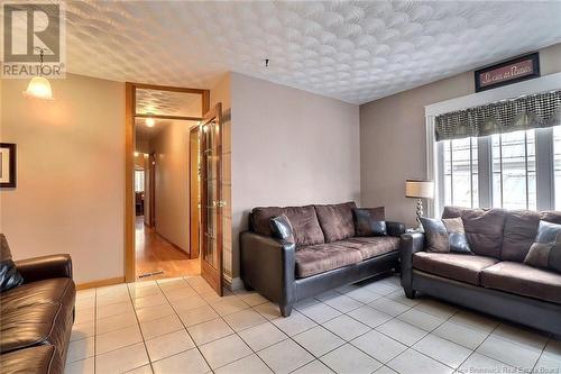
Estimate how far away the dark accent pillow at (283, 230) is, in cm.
286.3
